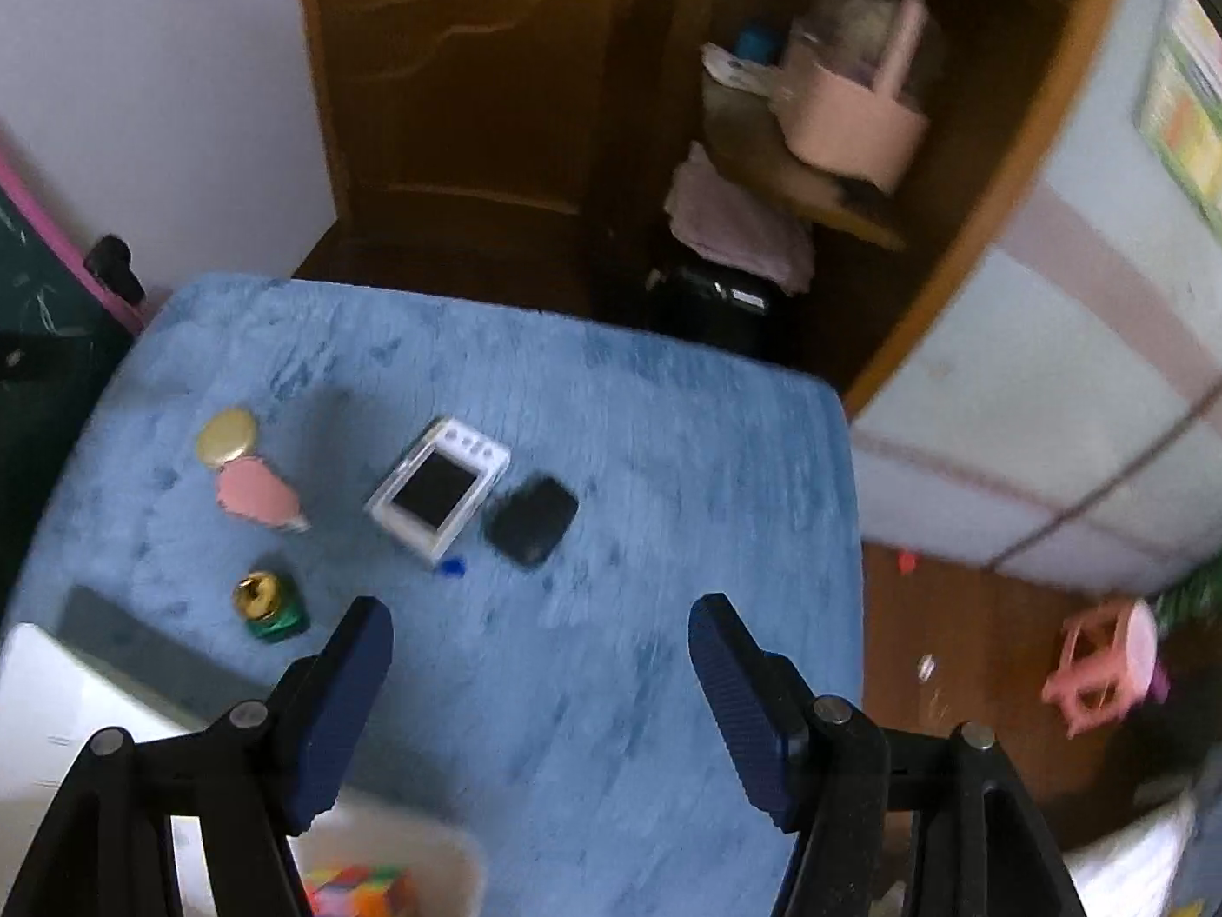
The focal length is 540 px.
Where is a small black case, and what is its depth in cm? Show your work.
Location: (531, 521)
Edge pixels: (500, 555), (560, 480)
Apparent size = √((560 - 500)² + (555 - 480)²) = 96 px
True size ≈ 6.1 cm
Depth = focal length × true size / apparent size = 540 × 6.1 / 96 = 34.3 cm
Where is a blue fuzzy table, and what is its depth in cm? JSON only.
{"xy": [666, 459], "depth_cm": 38.0}
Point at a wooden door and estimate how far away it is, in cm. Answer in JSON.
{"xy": [482, 50], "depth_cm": 91.7}
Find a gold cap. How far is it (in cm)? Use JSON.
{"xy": [267, 604], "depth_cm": 27.0}
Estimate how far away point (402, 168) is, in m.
1.229
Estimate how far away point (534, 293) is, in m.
1.391
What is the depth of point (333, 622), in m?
0.306
